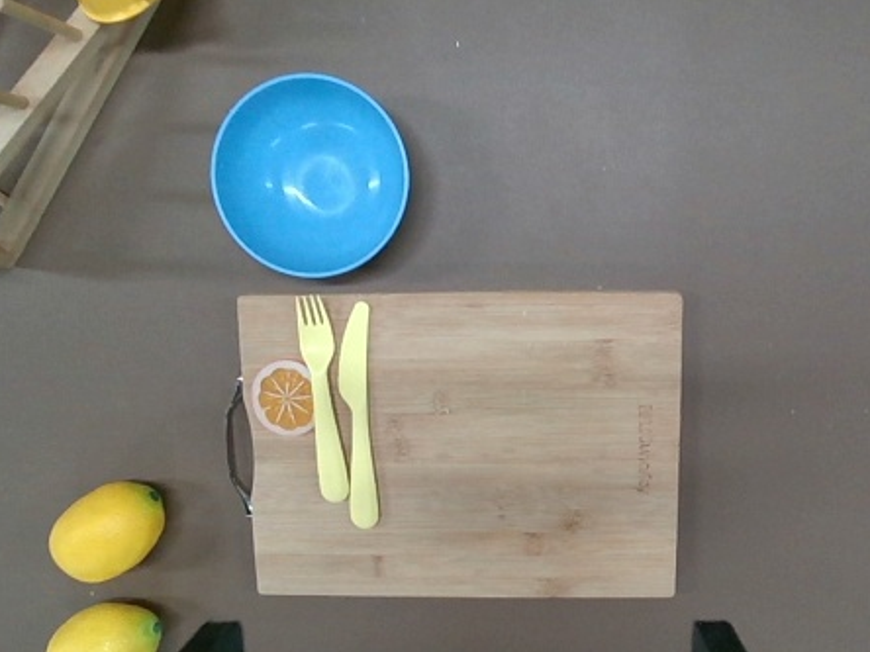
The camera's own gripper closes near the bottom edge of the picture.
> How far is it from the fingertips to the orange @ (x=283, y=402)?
17.1 inches.
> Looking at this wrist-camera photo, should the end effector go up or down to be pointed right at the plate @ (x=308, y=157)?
Up.
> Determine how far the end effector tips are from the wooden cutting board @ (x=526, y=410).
15.7 inches.
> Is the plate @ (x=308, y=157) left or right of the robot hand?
Left.
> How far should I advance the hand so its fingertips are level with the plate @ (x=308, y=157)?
15.4 inches.
